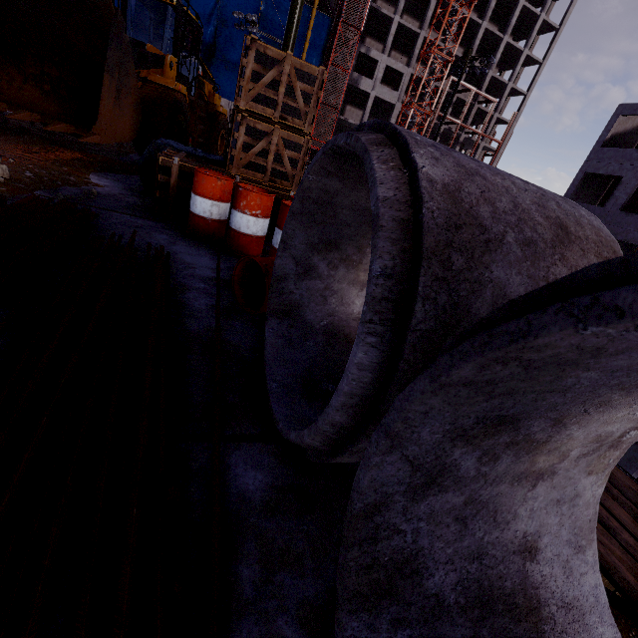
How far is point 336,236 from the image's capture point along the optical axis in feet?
7.80

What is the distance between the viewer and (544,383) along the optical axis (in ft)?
2.56

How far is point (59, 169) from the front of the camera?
5.36 m

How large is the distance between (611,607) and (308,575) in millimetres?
1662

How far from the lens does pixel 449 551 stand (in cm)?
108

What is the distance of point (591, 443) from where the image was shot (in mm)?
1205

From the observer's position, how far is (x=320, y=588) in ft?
4.21

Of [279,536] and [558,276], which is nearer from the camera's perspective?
[558,276]

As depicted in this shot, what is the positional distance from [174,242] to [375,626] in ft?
14.2

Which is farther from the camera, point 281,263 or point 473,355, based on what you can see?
point 281,263

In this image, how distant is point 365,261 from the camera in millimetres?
2570

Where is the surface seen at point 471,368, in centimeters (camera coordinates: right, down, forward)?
(31, 10, 65)

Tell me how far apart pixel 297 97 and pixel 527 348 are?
5606mm

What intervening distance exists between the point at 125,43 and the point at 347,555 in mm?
8446

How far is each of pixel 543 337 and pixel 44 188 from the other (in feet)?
20.2

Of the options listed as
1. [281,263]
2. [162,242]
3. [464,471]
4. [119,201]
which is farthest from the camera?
[119,201]

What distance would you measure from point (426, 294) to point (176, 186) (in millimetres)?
5190

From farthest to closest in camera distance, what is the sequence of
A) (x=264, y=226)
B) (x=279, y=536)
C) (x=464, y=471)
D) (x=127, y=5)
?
(x=127, y=5) → (x=264, y=226) → (x=279, y=536) → (x=464, y=471)

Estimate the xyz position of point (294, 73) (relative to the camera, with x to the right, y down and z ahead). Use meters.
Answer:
(-0.36, -3.67, 4.76)

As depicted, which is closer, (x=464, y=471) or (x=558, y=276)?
(x=464, y=471)

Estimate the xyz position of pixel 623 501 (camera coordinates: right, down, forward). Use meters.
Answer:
(2.44, 1.46, 2.55)

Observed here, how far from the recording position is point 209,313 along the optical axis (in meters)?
2.90

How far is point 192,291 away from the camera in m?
3.17
